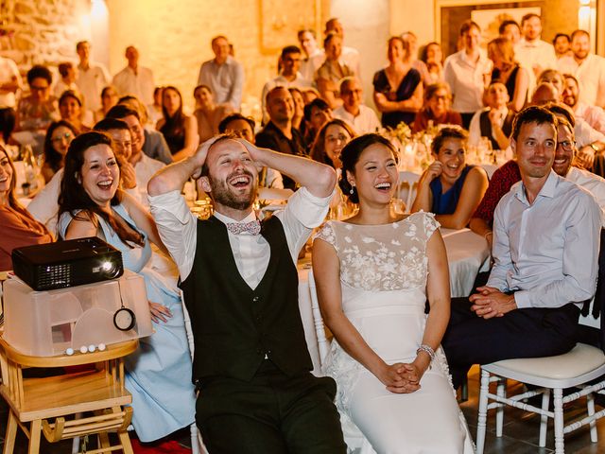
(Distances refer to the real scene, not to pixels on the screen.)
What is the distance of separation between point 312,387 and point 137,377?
1089mm

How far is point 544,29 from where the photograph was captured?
37.5 ft

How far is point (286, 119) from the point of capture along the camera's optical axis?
6.47 m

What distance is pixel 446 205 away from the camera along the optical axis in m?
4.68

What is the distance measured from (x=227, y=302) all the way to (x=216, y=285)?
7 centimetres

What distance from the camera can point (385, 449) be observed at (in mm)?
2709

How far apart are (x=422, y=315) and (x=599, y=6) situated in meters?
9.13

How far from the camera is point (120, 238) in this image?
3.50 metres

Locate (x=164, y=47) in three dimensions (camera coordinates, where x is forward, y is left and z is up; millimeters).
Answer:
(14219, 2238, 2895)

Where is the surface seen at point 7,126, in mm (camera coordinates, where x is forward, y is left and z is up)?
(9203, 3090, 1053)

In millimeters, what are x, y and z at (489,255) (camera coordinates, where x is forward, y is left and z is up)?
(3975, -843, -130)

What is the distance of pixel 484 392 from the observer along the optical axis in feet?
11.1

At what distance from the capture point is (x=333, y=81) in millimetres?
9531

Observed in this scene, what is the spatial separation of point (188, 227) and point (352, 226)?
652 mm

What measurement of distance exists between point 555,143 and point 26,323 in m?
2.12

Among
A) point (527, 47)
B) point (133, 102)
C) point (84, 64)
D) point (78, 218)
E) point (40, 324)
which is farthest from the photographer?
point (84, 64)

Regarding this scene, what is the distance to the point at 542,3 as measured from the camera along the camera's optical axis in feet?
37.4

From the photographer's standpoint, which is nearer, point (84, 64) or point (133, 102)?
point (133, 102)

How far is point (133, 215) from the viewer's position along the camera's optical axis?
368cm

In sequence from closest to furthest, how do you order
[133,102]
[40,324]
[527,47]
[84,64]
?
[40,324], [133,102], [527,47], [84,64]

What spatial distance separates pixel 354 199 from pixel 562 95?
15.2ft

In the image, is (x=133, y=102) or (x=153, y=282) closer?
(x=153, y=282)

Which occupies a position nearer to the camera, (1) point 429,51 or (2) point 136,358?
(2) point 136,358
